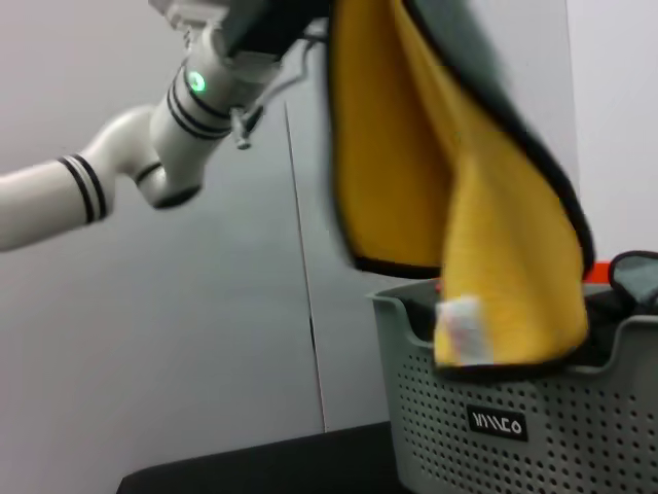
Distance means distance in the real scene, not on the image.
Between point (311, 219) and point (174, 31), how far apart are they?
0.271 m

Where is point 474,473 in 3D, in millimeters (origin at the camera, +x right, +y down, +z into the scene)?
(111, 180, 503)

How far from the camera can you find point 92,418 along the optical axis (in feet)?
2.416

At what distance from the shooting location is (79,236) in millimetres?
721

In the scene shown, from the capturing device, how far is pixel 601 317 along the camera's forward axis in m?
0.575

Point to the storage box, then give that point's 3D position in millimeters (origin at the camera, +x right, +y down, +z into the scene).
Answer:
[514,422], at (131, 127, 460)

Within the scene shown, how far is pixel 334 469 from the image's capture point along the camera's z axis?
26.60 inches

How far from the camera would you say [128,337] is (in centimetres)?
73.9

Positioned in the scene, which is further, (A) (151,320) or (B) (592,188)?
(B) (592,188)

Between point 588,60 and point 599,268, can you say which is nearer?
point 599,268

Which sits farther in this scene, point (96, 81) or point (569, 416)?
point (96, 81)

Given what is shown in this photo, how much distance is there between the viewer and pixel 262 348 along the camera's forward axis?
773 millimetres

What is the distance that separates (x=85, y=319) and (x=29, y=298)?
65mm

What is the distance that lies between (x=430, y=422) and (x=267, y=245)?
32.0cm

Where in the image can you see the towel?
[452,197]

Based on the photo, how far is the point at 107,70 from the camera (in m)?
0.716

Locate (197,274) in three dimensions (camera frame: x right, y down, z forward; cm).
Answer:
(-16.7, 3.1, 75.1)

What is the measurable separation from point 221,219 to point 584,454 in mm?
483

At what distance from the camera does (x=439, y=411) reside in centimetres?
52.9
